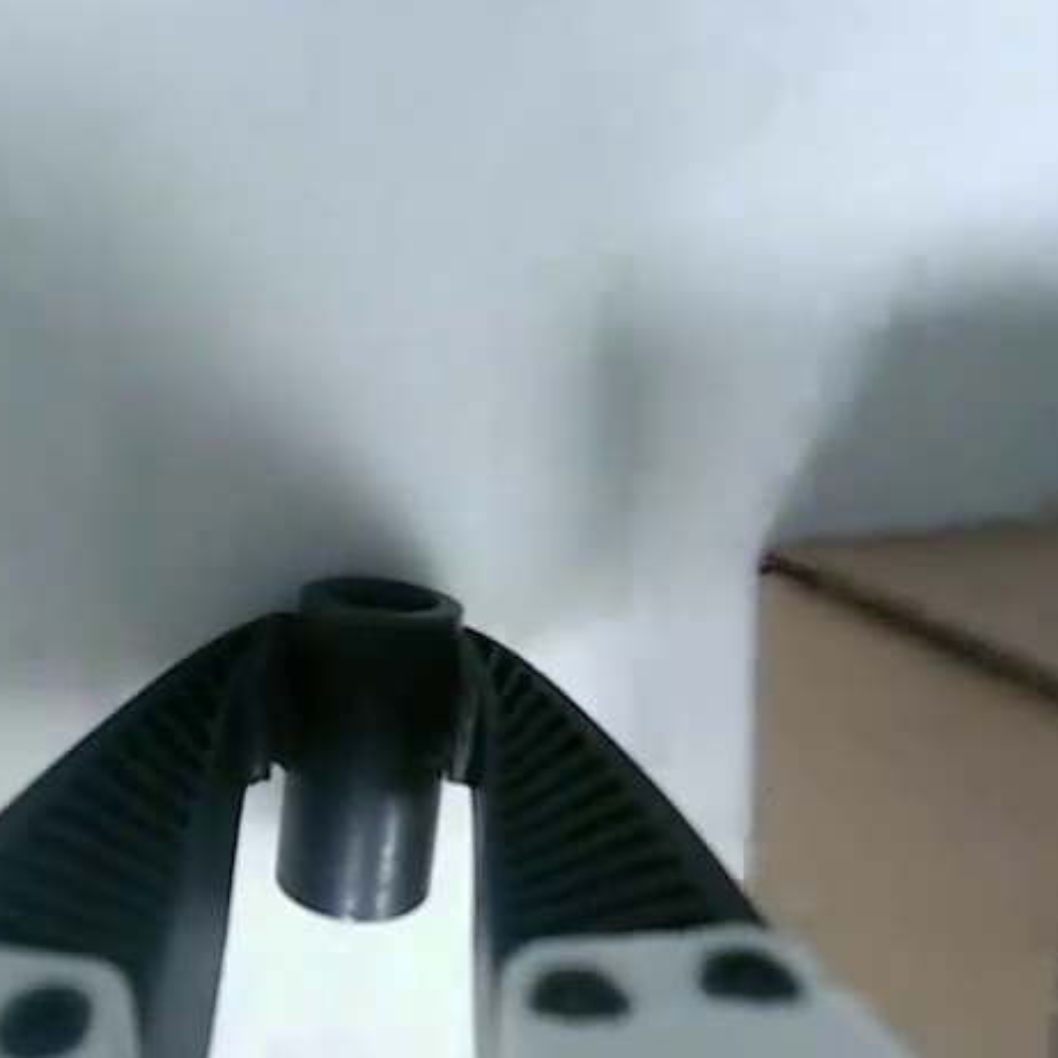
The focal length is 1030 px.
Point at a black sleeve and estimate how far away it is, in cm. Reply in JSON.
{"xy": [370, 753], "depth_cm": 12.9}
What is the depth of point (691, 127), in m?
0.15
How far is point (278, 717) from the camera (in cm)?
13.2
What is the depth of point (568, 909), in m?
0.09
